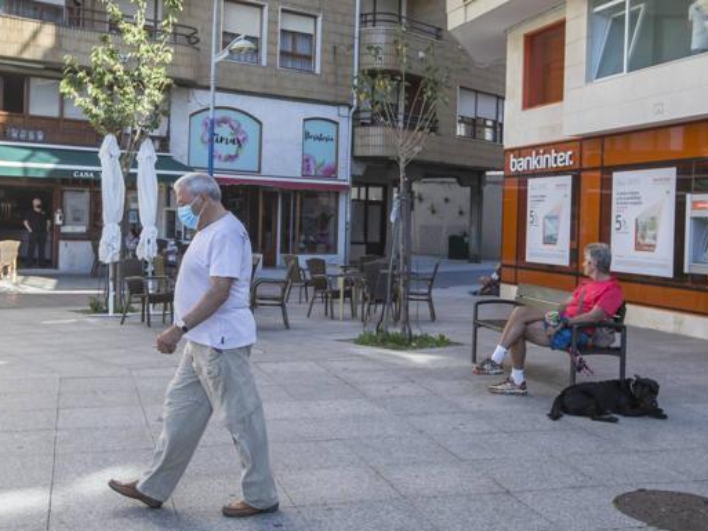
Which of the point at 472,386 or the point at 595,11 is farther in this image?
the point at 595,11

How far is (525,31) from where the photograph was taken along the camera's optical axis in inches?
684

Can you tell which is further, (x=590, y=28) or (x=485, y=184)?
(x=485, y=184)

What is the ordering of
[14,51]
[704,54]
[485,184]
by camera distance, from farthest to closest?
[485,184] → [14,51] → [704,54]

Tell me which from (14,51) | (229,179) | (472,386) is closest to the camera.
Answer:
(472,386)

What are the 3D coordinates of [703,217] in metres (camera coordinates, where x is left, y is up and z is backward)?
(-4.69, 0.65, -11.99)

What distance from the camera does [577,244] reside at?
50.0 feet

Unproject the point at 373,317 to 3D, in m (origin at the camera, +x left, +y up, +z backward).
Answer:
(-0.30, -0.81, -13.66)

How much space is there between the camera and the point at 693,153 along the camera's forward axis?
12376 millimetres

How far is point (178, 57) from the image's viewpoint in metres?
24.3

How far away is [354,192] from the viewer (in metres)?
32.1

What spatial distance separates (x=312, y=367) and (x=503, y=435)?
288 cm

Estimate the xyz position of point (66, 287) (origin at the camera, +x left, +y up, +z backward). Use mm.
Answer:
(6257, -481, -19045)

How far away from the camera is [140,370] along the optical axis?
8.33 metres

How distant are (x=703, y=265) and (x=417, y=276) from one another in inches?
160

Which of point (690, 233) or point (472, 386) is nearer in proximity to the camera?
point (472, 386)

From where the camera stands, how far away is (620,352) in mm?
7368

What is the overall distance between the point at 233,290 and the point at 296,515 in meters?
1.18

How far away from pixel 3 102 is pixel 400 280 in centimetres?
1585

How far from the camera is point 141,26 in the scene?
1435cm

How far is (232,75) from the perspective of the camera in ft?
86.7

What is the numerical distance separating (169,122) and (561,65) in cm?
1274

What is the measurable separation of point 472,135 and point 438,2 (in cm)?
499
